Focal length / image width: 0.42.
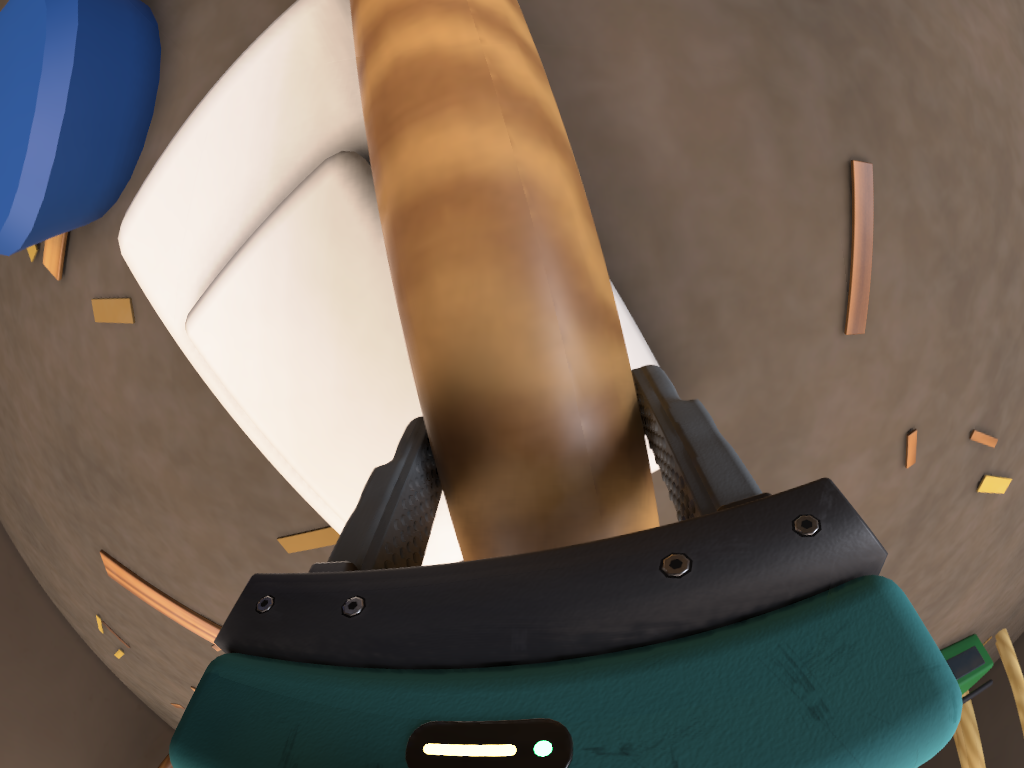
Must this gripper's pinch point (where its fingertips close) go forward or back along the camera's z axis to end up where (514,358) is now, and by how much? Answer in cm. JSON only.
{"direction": "back", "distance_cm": 4.5}

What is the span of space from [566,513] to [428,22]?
15.3 cm

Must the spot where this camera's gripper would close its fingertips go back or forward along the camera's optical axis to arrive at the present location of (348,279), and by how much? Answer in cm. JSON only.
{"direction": "forward", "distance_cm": 5.4}

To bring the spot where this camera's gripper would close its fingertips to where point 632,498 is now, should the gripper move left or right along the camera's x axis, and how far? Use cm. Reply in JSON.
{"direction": "right", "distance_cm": 2.5}

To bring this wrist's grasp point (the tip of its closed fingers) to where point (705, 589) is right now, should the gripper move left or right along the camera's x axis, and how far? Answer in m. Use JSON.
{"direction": "right", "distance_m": 0.016}

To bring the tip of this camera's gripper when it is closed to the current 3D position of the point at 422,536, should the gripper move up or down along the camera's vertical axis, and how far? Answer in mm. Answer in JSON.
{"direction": "down", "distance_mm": 32}

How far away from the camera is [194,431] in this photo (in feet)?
1.243

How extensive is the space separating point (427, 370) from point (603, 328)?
50 millimetres

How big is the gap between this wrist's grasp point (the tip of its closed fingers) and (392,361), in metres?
0.104

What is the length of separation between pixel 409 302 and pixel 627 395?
0.068 m

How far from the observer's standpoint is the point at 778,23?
0.200m

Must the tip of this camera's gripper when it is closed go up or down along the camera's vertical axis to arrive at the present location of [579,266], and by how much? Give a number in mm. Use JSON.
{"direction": "up", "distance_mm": 43}

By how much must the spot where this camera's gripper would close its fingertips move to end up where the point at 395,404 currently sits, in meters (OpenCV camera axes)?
(-0.073, 0.000, 0.082)

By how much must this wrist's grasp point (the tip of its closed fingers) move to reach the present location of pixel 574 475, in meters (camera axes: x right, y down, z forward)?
(0.007, 0.012, -0.043)

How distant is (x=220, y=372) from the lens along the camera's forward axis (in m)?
0.233

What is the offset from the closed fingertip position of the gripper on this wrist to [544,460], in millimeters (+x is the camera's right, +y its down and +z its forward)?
(0, 8, -44)

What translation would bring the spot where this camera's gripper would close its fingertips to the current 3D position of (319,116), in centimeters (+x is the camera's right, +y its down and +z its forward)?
(-11.8, -16.3, 4.4)

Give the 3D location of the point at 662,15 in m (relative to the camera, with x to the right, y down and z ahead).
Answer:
(0.105, -0.257, 0.212)

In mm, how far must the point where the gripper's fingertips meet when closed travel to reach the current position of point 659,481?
258

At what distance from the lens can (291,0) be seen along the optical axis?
21.1 centimetres
